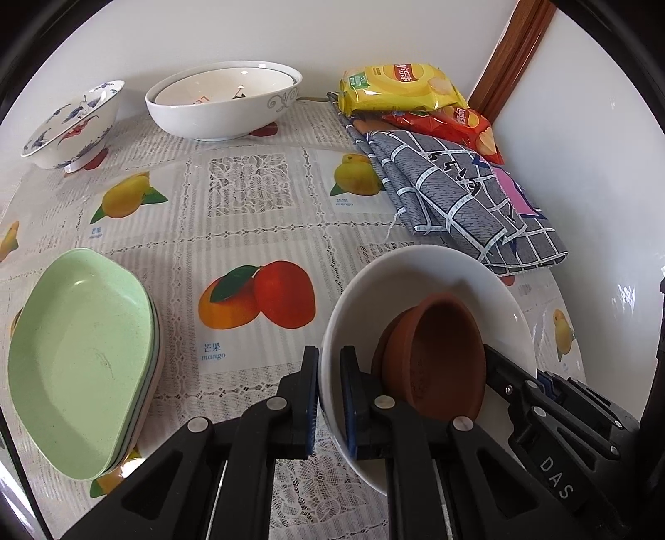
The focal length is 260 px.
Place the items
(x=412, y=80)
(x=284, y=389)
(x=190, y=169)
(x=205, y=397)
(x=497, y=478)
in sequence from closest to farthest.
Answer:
(x=497, y=478)
(x=284, y=389)
(x=205, y=397)
(x=190, y=169)
(x=412, y=80)

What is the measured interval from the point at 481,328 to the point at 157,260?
235 millimetres

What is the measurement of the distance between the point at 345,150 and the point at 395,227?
0.126 metres

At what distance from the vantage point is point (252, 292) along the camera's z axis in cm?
17.7

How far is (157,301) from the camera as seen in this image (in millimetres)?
156

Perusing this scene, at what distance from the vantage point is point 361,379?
90 millimetres

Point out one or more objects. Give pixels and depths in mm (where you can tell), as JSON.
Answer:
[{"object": "yellow crisp bag", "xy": [399, 87], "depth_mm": 262}, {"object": "folded grey checked cloth", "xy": [461, 200], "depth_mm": 184}, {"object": "red crisp bag", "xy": [461, 125], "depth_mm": 294}, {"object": "large white bowl", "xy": [225, 108], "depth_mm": 183}, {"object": "counter", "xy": [249, 233], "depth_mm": 198}, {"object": "small blue-and-red painted bowl", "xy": [71, 125]}]

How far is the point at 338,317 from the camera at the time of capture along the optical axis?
0.305 feet

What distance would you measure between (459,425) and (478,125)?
43.2cm

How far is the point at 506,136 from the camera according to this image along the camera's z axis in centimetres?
39.2

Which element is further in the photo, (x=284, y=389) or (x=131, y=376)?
(x=131, y=376)

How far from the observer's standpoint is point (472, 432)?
0.060 metres

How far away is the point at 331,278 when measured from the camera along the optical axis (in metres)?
0.196

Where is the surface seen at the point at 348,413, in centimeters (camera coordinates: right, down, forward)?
(0.7, 4.1, 7.7)

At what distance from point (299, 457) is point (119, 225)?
0.241 meters

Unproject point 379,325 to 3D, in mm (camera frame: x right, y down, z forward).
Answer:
(25, 17, 122)

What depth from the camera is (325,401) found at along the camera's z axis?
8.3cm

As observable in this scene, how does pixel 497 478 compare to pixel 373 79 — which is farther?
pixel 373 79
